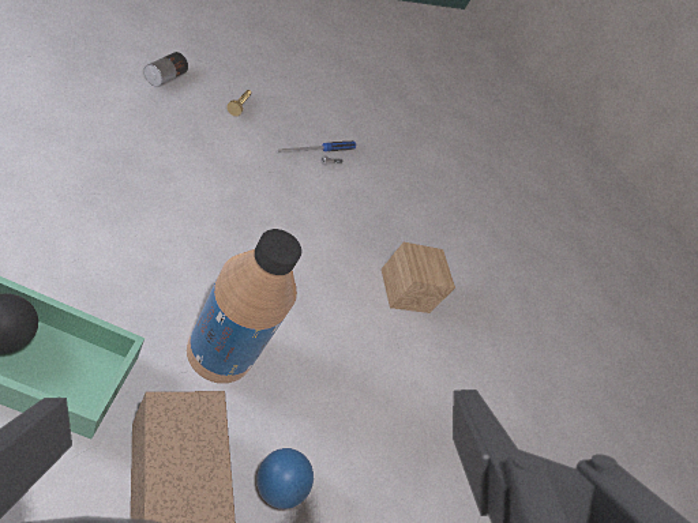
**Of the box at (181, 459) and the block at (417, 278), is the latter farther from the camera?**
Yes

**If I'm looking through this camera, how far away is the screwdriver at (325, 147)?**
Approximately 27.8 in

**Estimate the camera's range to the bottle at (244, 308).**
Approximately 15.0 in

